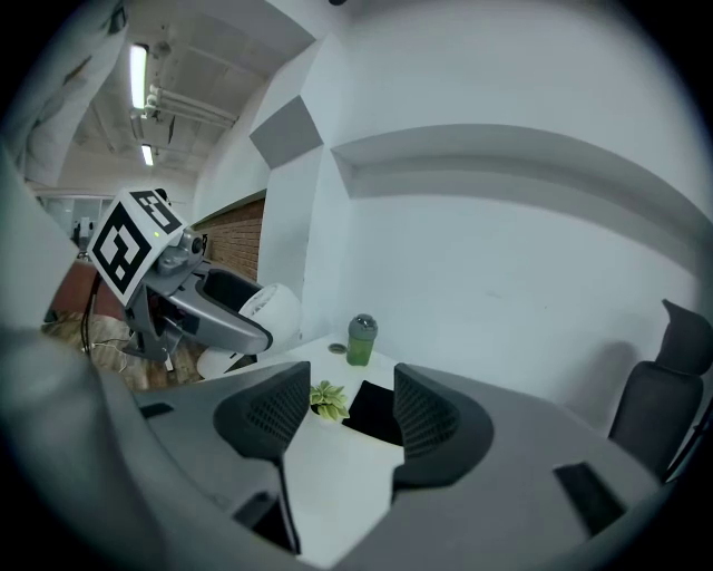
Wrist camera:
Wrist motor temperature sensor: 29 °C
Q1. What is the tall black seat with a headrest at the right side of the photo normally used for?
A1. It is normally used for sitting on, such as when working at a desk.

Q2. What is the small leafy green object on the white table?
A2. A small plant

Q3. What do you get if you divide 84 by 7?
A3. Dividing 84 by 7 gives 12.

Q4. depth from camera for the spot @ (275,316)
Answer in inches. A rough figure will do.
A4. 6 inches.

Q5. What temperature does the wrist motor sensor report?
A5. The wrist motor sensor reports 29 °C.

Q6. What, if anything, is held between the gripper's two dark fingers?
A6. The gripper isn't holding anything; its fingers are open.

